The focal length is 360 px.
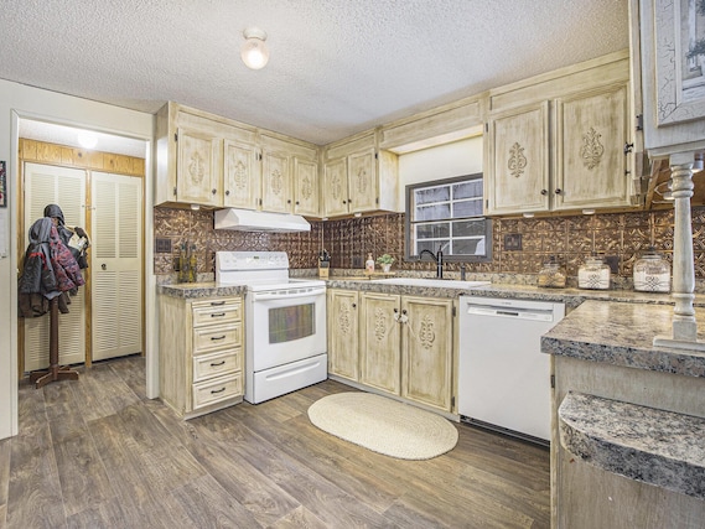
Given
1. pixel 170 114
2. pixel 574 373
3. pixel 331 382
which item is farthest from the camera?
pixel 331 382

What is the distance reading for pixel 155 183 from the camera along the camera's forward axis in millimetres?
2941

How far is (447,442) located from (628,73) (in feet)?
7.91

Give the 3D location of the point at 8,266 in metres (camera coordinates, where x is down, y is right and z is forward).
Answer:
(0.02, -2.30, 2.30)

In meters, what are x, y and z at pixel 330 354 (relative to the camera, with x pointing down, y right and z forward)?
(0.85, -0.22, 3.37)

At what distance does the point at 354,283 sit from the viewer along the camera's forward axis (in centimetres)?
314

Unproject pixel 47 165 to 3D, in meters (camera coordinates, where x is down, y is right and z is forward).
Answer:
(-1.00, -3.08, 3.49)

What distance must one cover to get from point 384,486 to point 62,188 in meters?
4.07

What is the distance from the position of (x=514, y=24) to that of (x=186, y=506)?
9.51 ft

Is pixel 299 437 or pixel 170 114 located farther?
pixel 170 114

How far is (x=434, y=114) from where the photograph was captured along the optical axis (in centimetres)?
296

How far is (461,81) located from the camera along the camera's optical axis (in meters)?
2.52

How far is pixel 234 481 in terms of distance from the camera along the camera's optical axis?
1.86 metres

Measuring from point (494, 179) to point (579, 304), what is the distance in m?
1.06

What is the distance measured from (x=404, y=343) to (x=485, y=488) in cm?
113

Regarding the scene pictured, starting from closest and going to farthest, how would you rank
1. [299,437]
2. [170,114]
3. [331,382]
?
1. [299,437]
2. [170,114]
3. [331,382]

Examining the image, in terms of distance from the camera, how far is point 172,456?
2076 mm

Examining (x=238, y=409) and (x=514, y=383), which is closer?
(x=514, y=383)

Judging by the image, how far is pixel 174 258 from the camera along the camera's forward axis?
309cm

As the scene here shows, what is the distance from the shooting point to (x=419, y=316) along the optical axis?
8.91 feet

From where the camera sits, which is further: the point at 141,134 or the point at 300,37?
the point at 141,134

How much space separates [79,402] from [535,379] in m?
3.40

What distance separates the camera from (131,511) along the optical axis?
5.31 feet
